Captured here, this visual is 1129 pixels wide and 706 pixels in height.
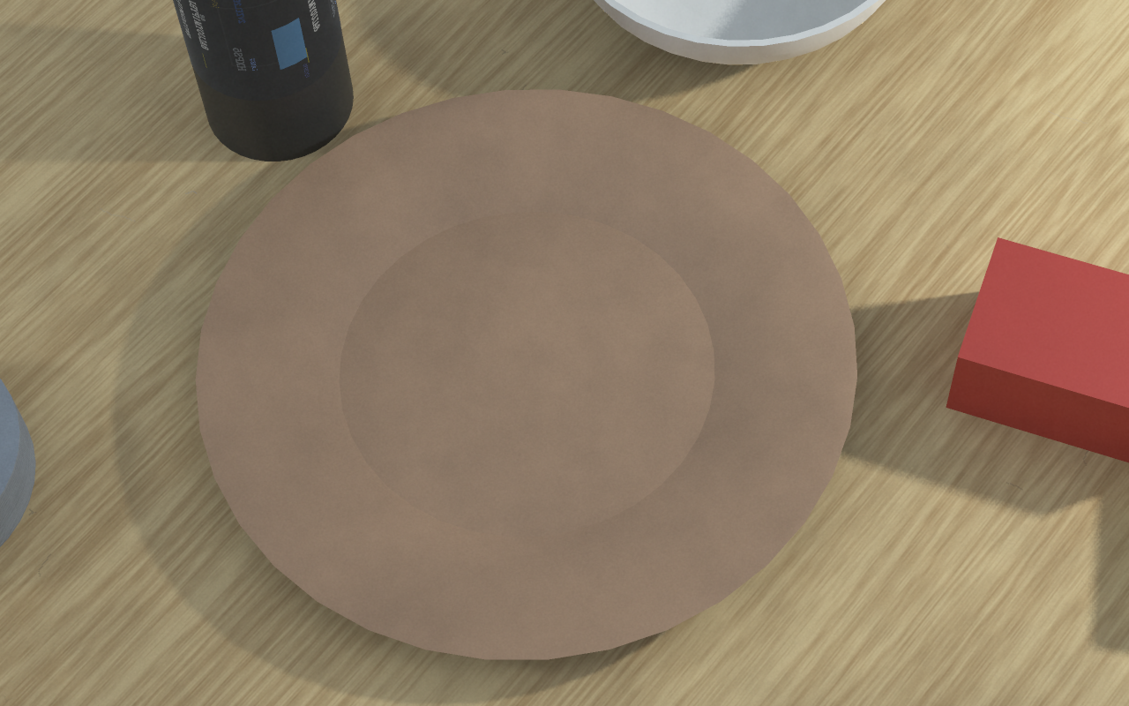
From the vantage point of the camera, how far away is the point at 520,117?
86.6 cm

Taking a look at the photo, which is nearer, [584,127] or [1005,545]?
[1005,545]

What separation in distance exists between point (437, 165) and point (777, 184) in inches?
5.21

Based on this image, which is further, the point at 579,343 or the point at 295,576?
the point at 579,343

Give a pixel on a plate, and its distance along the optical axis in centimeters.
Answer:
(527, 374), 81.7 centimeters

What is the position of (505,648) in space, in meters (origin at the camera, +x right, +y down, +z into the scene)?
(-0.020, 0.101, 0.750)

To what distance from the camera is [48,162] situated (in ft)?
2.884

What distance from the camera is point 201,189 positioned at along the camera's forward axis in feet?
2.854

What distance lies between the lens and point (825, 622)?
766 mm

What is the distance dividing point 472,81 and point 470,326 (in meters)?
0.119

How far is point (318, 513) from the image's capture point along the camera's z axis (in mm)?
782

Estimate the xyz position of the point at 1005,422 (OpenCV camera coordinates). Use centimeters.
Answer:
(16.1, 2.5, 80.2)

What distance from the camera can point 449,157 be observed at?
0.860 metres

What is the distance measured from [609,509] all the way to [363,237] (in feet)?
0.487

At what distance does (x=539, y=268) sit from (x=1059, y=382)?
20.1 cm

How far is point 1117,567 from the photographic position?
2.536 ft

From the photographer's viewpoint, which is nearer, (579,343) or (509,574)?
(509,574)

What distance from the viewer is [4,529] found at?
0.789 meters
